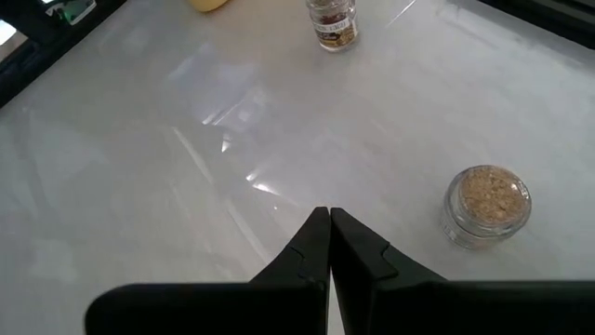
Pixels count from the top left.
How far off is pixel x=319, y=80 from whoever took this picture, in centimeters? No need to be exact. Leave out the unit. 29
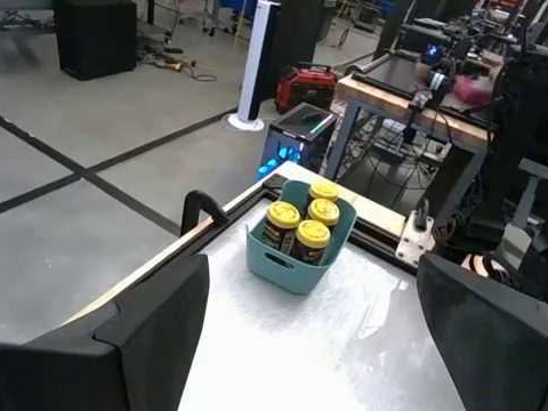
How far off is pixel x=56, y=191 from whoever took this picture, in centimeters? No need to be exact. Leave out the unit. 192
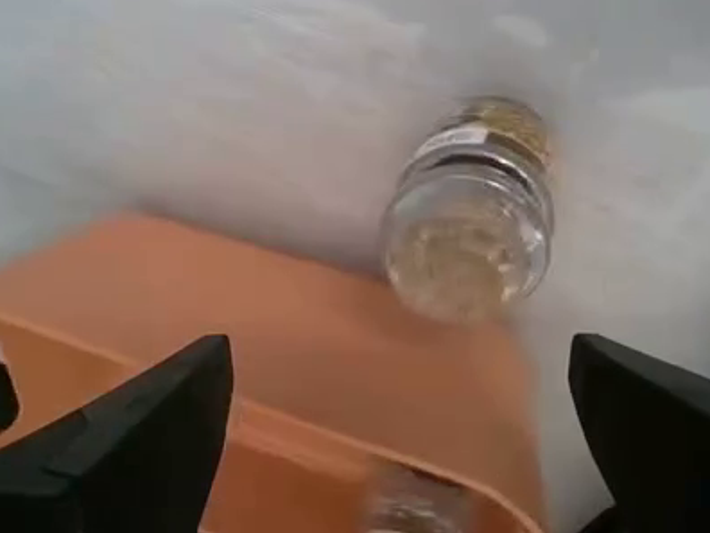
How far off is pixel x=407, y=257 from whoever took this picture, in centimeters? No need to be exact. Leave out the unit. 13
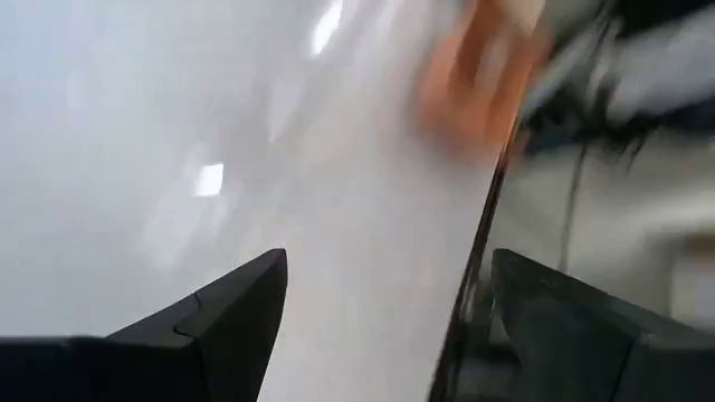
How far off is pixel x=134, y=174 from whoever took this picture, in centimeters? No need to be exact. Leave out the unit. 29
